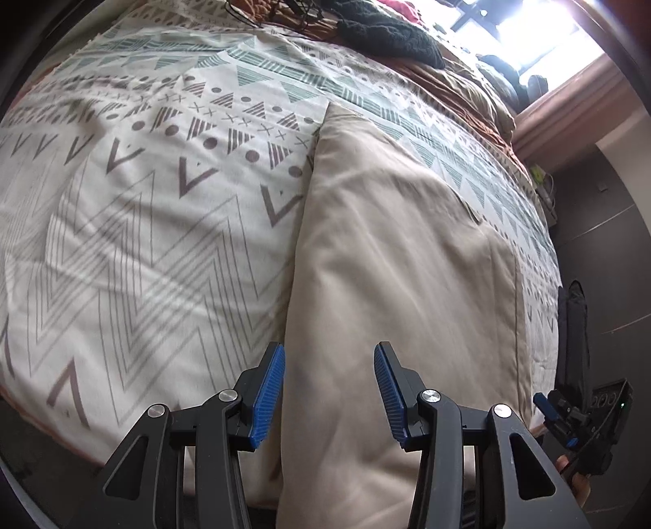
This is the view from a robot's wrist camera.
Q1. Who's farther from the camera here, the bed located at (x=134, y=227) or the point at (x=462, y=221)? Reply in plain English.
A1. The point at (x=462, y=221) is further.

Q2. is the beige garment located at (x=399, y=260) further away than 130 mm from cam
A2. yes

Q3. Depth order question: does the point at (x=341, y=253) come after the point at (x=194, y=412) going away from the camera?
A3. yes

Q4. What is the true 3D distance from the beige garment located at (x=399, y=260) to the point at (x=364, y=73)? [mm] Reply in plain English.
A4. Roughly 554 mm in a straight line.

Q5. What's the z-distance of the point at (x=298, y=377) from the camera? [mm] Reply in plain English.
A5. It's roughly 126 mm from the lens.

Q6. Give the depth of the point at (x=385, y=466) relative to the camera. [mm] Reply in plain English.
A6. I'd say 118 mm.

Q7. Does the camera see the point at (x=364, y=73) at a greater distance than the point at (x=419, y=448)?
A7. yes

